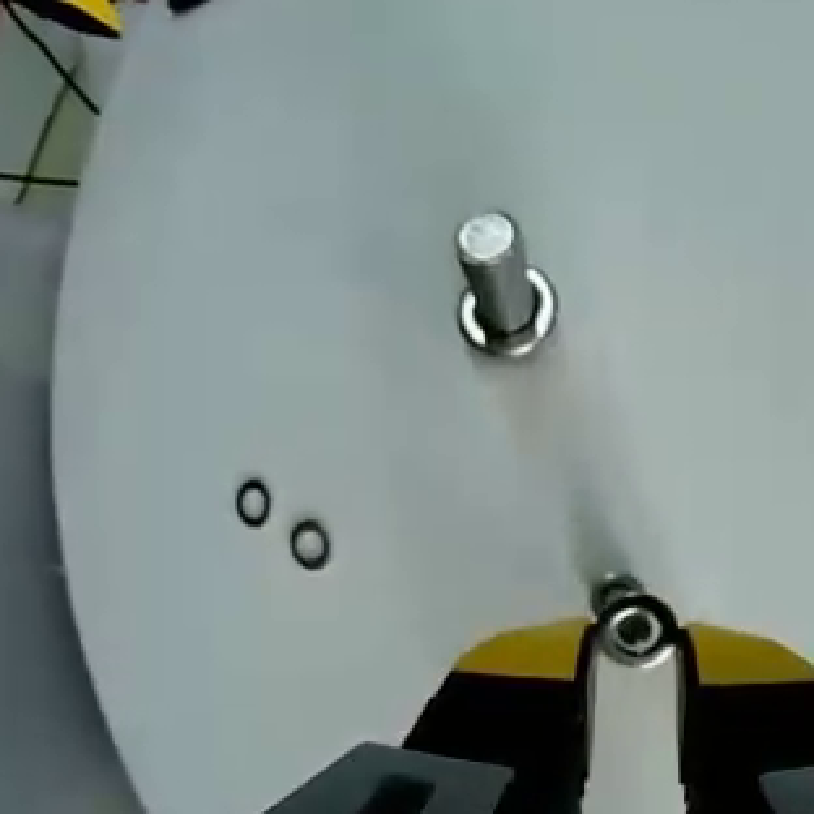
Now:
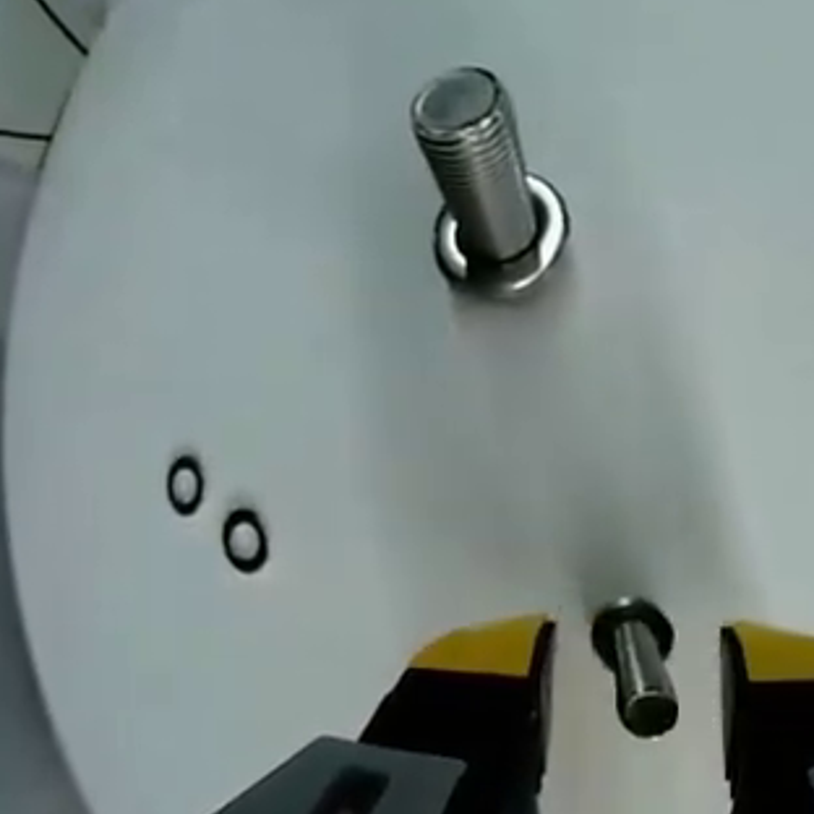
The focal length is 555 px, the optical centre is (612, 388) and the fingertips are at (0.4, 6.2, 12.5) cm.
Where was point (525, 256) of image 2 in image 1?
[526, 329]
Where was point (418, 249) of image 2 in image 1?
[441, 314]
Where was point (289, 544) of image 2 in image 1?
[349, 547]
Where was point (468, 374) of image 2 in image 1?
[485, 420]
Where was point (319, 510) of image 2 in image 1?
[372, 521]
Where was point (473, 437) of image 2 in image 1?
[494, 466]
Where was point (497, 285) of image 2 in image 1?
[505, 351]
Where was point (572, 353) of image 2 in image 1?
[568, 405]
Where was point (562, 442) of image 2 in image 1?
[562, 471]
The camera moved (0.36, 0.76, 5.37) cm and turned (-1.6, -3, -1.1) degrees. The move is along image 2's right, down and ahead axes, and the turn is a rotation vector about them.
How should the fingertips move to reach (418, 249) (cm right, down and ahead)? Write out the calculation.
Match in image 1: (441, 314)
Lens distortion: too large to triangulate
Depth by eye ≈ 15.5 cm
Right of the camera ≈ -5.8 cm
Down from the camera ≈ -4.2 cm
Offset = (right, down, depth) - fingertips = (-5.8, -4.2, 15.5) - (0.4, 6.2, 12.5) = (-6.2, -10.4, 3.0) cm
If I closed now, would that point be between the fingertips? no
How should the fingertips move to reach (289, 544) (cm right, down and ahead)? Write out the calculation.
Match in image 1: (349, 547)
Lens distortion: too large to triangulate
Depth by eye ≈ 13.5 cm
Right of the camera ≈ -9.2 cm
Down from the camera ≈ 4.5 cm
Offset = (right, down, depth) - fingertips = (-9.2, 4.5, 13.5) - (0.4, 6.2, 12.5) = (-9.6, -1.7, 1.0) cm
If I closed now, would that point be between the fingertips? no
